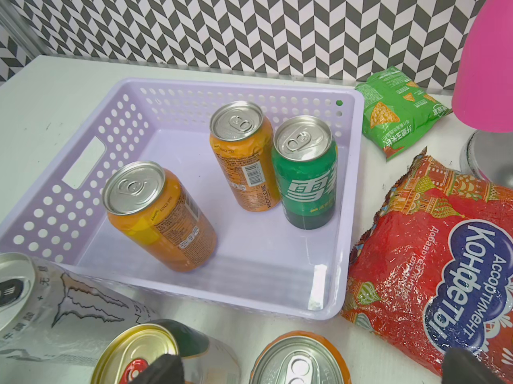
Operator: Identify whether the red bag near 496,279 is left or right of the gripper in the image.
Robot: right
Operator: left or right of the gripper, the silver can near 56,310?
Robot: left
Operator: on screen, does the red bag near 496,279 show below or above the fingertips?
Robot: above
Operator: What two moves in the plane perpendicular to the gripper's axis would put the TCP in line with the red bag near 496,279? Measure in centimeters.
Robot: 17.7 to the right, 7.5 down
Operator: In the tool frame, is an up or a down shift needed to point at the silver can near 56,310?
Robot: down
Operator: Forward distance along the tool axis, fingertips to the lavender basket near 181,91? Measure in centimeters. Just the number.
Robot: 33.0
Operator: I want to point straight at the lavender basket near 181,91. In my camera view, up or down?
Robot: up
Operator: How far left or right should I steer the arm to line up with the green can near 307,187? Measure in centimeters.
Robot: 0.9 to the right
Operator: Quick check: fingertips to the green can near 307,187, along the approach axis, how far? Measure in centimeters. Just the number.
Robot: 17.9
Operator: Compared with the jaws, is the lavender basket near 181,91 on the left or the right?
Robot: left
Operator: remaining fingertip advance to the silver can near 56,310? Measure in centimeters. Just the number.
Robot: 6.4
